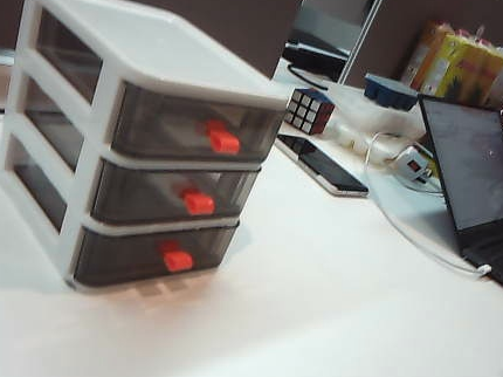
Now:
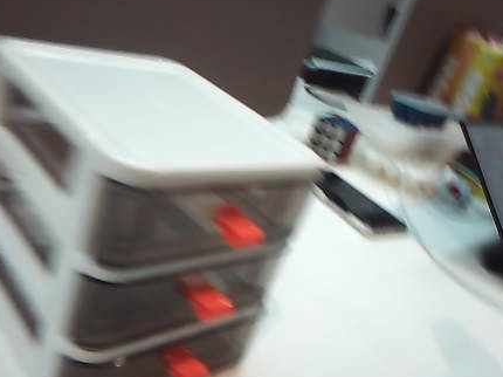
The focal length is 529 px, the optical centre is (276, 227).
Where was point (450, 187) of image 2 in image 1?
[411, 162]
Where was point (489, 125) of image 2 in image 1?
[445, 103]
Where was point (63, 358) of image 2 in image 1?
[85, 230]
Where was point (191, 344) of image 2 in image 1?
[179, 240]
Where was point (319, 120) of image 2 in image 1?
[298, 90]
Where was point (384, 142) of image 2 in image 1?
[355, 116]
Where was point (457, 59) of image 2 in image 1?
[428, 48]
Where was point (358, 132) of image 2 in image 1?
[332, 106]
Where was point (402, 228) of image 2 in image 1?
[364, 191]
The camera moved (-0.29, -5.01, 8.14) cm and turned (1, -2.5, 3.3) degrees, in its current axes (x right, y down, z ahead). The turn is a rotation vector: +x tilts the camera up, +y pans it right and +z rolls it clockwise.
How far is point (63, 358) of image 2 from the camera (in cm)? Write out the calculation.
Match in image 1: (85, 230)
Lens distortion: small
With the camera's turn undone = (85, 230) rotated by (-1, 2.5, -3.3) degrees = (111, 249)
Disparity in y = 249 - 358 = -109 px
Pixels from centre = 249 - 227 = 22 px
Depth = (focal length * move down - pixels from centre * move ahead) / disparity = (529 * (-5.01) - 22 * 8.14) / (-109) = (-2650.29 - 179.08) / (-109) = -2829.37 / (-109) = 26.0 cm
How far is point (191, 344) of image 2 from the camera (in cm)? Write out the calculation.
Match in image 1: (179, 240)
Lens distortion: small
With the camera's turn undone = (179, 240) rotated by (-1, 2.5, -3.3) degrees = (204, 254)
Disparity in y = 254 - 344 = -90 px
Pixels from centre = 254 - 227 = 27 px
Depth = (focal length * move down - pixels from centre * move ahead) / disparity = (529 * (-5.01) - 27 * 8.14) / (-90) = (-2650.29 - 219.78) / (-90) = -2870.07 / (-90) = 31.9 cm
